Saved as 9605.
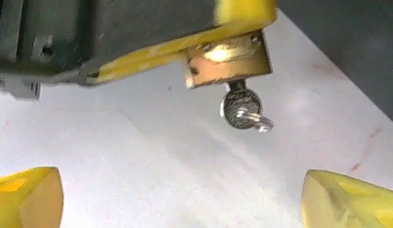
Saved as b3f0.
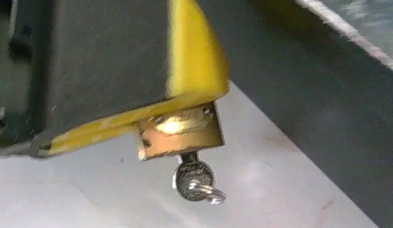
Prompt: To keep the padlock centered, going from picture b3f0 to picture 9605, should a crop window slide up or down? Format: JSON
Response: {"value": "up"}

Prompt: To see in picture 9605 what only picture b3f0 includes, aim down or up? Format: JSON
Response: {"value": "up"}

